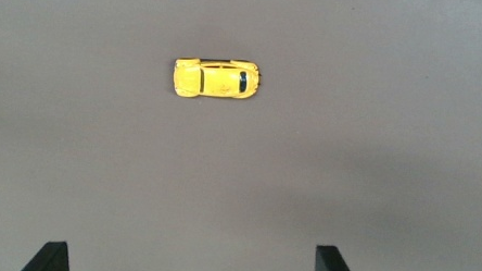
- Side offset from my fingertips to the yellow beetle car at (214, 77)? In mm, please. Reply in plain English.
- The TCP must translate sideways to align with the yellow beetle car at (214, 77), by 4 mm to the right.
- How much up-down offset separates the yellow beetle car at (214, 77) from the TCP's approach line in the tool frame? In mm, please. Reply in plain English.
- To bring the jaws onto the yellow beetle car at (214, 77) vertically in the wrist view, the gripper should travel 47 mm up.
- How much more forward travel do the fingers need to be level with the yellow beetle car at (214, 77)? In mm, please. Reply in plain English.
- Along the tool axis, the yellow beetle car at (214, 77) sits beyond the tool tip by 351 mm.
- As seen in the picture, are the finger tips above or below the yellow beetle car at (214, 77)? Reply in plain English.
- The finger tips appear below the yellow beetle car at (214, 77) in the picture.
